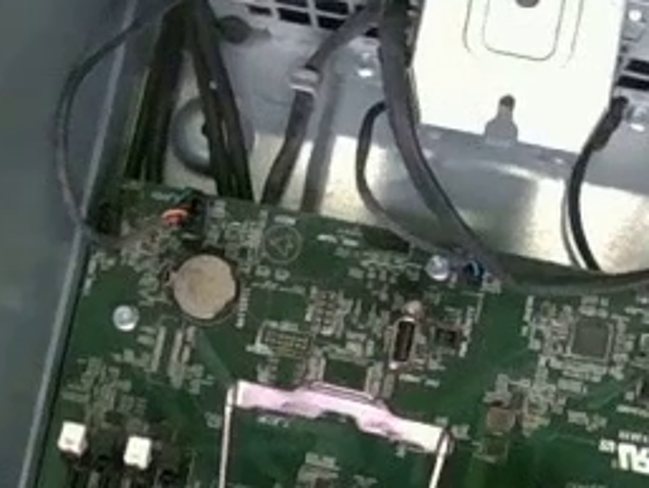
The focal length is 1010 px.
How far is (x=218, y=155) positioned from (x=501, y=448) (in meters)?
0.133

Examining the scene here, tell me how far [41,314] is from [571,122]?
6.46 inches

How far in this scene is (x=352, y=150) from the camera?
0.343 metres

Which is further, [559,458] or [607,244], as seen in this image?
[607,244]

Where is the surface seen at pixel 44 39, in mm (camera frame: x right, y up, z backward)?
(-73, 53, -276)

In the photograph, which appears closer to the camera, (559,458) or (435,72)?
(435,72)

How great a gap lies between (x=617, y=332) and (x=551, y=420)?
0.115 feet

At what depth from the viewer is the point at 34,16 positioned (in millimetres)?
266

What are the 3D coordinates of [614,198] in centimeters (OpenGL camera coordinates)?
(9.6, 1.5, -33.3)

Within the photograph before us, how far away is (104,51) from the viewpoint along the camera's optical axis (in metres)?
0.305

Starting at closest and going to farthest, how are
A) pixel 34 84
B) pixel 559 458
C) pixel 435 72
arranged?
pixel 435 72, pixel 34 84, pixel 559 458

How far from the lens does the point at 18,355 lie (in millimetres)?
291

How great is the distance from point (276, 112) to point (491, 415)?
0.127 metres

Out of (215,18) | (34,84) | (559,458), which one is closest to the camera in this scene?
(34,84)

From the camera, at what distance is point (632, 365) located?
309mm

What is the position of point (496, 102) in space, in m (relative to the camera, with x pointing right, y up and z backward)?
(0.041, 0.033, -0.245)

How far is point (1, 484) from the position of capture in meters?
0.292

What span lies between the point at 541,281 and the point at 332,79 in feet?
0.334

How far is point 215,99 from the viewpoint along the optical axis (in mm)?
344

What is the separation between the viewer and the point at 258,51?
35.6 centimetres

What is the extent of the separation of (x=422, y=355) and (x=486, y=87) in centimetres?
10.0

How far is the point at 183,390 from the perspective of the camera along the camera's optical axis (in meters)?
0.317

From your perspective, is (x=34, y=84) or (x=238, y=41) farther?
(x=238, y=41)
